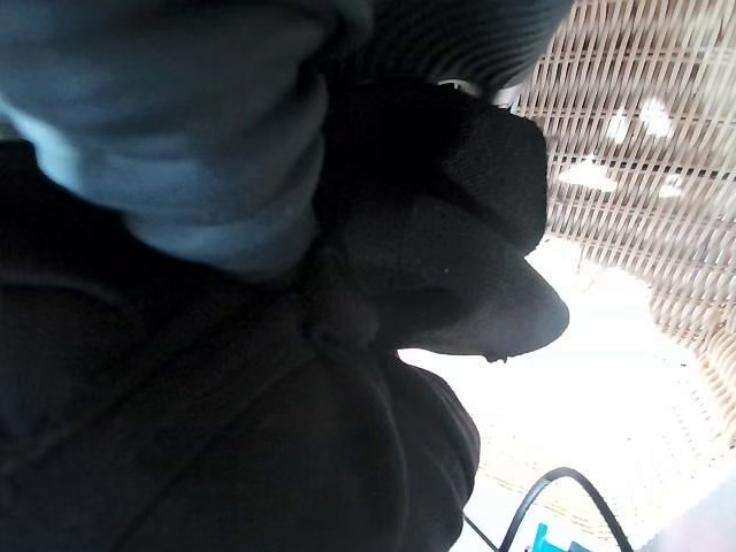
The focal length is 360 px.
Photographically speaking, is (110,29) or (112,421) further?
(112,421)

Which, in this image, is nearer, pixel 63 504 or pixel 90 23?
pixel 90 23

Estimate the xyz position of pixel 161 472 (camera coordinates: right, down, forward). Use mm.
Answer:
(-33, 31, 63)

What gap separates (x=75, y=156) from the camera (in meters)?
0.05

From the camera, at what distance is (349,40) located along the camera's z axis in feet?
0.20

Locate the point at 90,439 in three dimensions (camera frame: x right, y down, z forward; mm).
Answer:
(-41, 23, 57)

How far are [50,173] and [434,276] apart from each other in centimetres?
6.9

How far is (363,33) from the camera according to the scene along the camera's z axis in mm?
62

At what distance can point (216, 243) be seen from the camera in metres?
0.06

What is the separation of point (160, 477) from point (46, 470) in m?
0.02

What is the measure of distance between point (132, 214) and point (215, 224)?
0.56 inches

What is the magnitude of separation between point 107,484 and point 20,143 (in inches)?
2.47

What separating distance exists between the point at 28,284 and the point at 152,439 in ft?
0.10

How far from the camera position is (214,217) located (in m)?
0.06

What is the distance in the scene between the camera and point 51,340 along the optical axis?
57 millimetres

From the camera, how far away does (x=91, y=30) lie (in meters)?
0.04

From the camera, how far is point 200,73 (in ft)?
0.15

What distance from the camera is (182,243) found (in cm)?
6.4

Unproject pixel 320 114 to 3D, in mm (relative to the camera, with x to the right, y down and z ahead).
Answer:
(-5, -30, 61)

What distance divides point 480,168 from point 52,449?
0.09 meters
